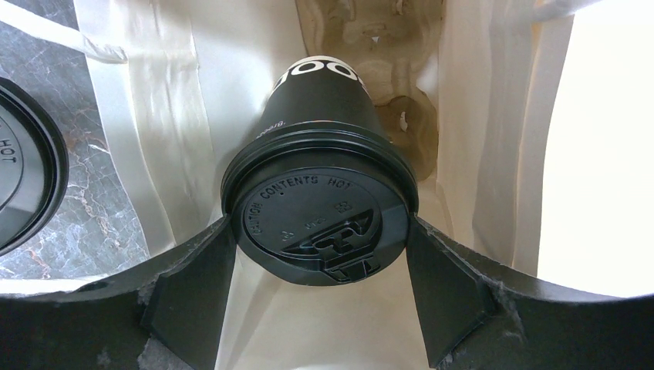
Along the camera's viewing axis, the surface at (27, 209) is 0.142 metres out.
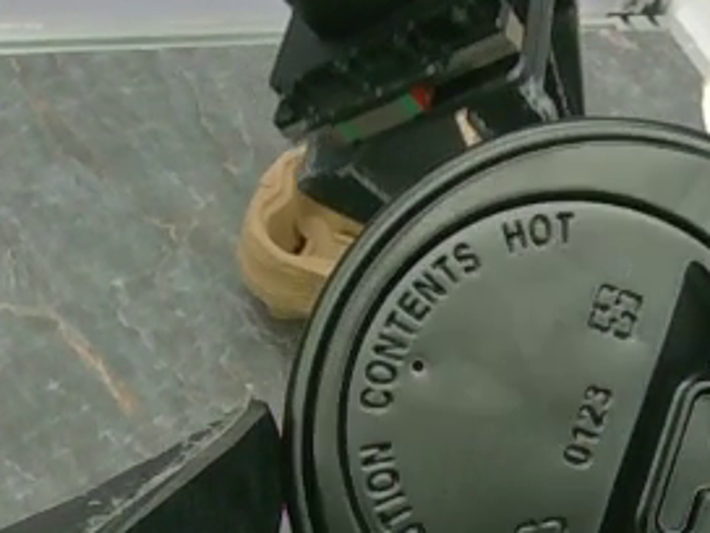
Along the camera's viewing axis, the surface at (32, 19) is 0.862 metres out.
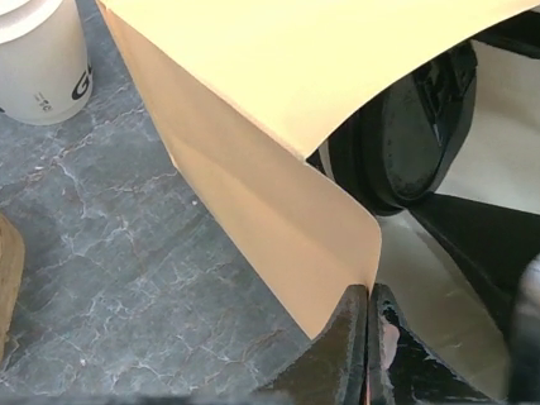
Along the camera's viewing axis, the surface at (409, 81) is 0.199 metres out.
